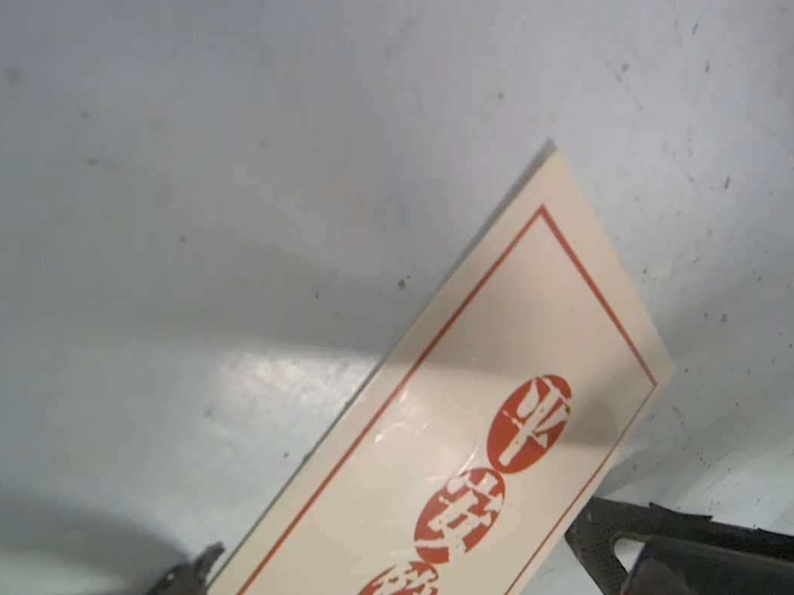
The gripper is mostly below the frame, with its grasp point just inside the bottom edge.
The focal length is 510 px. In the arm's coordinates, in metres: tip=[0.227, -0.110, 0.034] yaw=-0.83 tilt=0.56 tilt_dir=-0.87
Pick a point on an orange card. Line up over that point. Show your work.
Orange card: at (367, 587)
Going straight down, the gripper lands at: (346, 505)
Gap right in the picture ≈ 0.005 m
Gap up in the picture ≈ -0.029 m
Picture right, in the arm's axes = (cos(yaw), sin(yaw)) = (cos(-0.83), sin(-0.83)) = (0.675, -0.738)
Picture up, in the arm's axes = (-sin(yaw), cos(yaw)) = (0.738, 0.675)
Move = gap right × picture right + gap up × picture up = 0.005 × (0.675, -0.738) + (-0.029) × (0.738, 0.675) = (-0.018, -0.023) m
Target = tip + move = (0.227, -0.110) + (-0.018, -0.023) = (0.209, -0.133) m
Distance to move = √((-0.018)² + (-0.023)²) = 0.029 m
Lined up to begin with (within 0.02 m)? 0.029 ≥ 0.02, so no
